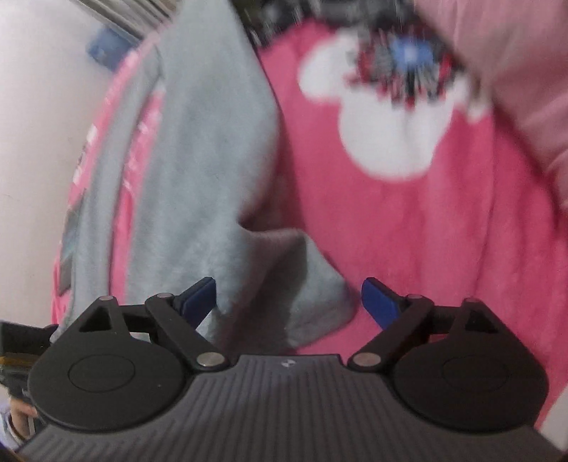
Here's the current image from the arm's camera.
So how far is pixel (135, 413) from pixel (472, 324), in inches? about 4.1 inches
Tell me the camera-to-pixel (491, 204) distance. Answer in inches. about 5.1 inches
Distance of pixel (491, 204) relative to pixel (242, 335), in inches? about 7.1 inches
